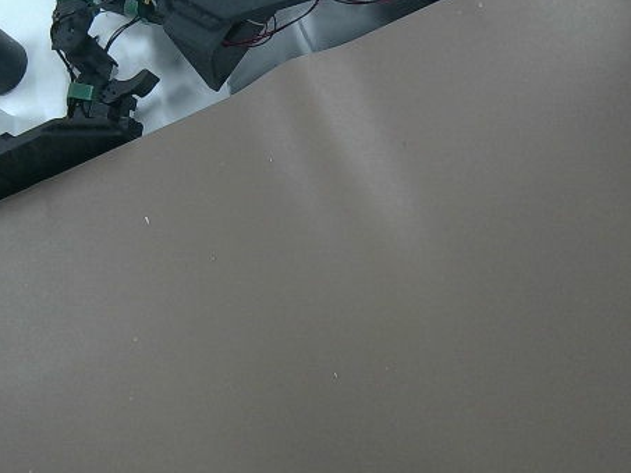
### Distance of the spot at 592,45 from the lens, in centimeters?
Close to 46 cm.

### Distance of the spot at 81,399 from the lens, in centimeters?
Close to 49 cm.

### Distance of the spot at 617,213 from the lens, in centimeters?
Close to 42 cm.

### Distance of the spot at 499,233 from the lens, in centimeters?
Close to 44 cm.

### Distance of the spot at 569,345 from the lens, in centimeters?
Close to 41 cm.

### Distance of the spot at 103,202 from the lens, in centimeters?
Close to 53 cm.

